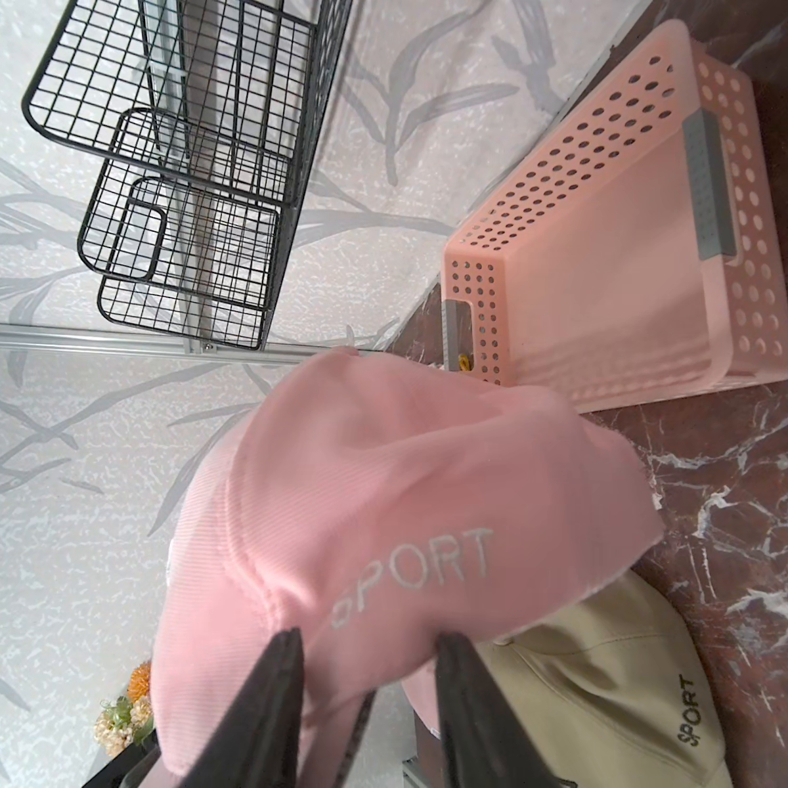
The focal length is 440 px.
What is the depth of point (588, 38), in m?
0.42
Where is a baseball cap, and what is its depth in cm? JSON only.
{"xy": [601, 679], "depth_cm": 31.0}
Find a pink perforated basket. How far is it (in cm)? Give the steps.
Location: (592, 297)
Endpoints: (447, 245), (769, 194)
Apparent size = √((769 - 447)² + (245 - 194)²) = 326 px
True size ≈ 28.9 cm
Distance = focal length · true size / apparent size = 440 · 28.9 / 326 = 39.0 cm
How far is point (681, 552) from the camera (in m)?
0.33
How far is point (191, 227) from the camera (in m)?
0.59
